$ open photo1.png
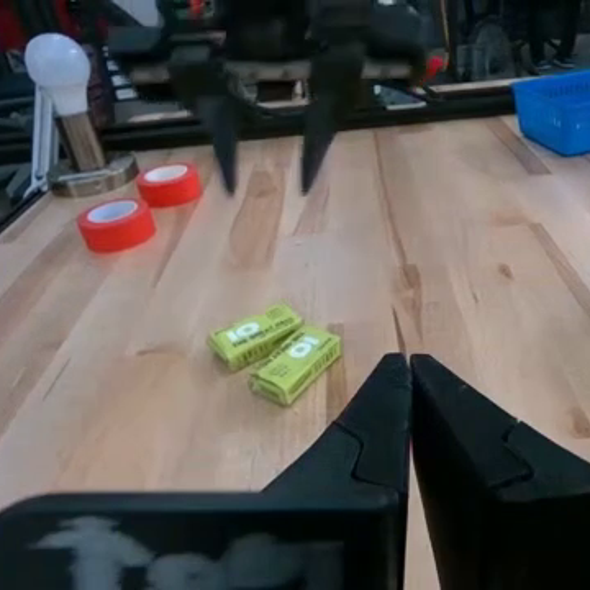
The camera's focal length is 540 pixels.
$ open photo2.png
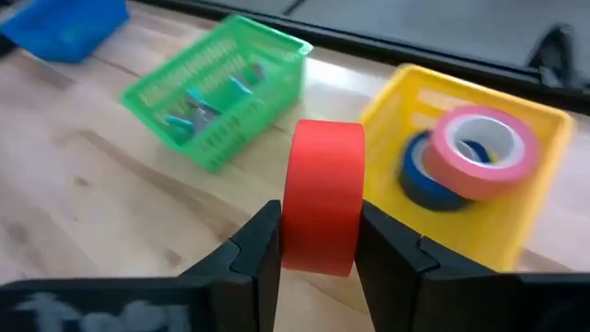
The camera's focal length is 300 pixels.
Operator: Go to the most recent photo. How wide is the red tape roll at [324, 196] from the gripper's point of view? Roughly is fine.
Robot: Around 24 mm, I'd say.
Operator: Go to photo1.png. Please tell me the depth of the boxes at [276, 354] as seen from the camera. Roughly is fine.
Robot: Around 301 mm.
